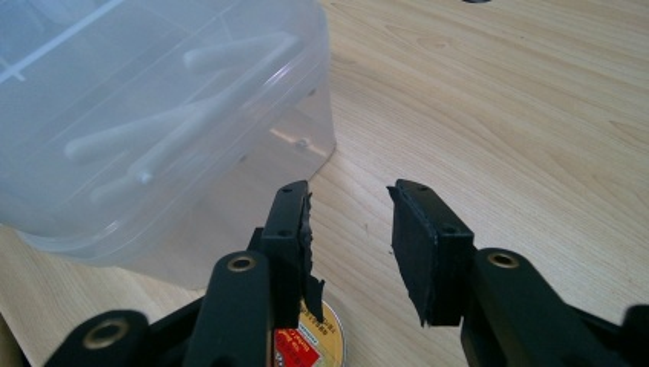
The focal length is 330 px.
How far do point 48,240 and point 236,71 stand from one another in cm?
10.9

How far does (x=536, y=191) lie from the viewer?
0.795ft

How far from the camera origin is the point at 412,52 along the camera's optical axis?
32.7 cm

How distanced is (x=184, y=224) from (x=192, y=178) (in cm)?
3.4

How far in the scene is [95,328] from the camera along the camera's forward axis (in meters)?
0.055

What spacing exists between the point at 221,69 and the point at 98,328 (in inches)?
5.02

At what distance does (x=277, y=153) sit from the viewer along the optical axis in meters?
0.212

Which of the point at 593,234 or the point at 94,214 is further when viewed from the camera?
the point at 593,234

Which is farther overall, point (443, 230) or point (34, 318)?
point (34, 318)

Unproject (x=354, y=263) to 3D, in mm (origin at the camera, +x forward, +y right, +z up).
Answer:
(233, 21, -56)

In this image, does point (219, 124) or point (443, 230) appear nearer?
point (443, 230)

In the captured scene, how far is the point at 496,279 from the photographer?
0.063 m

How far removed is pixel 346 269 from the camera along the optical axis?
232 mm

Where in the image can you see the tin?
(326, 341)

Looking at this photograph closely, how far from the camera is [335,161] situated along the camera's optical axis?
0.908ft

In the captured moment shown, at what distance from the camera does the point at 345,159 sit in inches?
10.89

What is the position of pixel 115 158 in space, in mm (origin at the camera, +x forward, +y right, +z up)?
(136, -85, 10)

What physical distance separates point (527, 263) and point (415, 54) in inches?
11.78
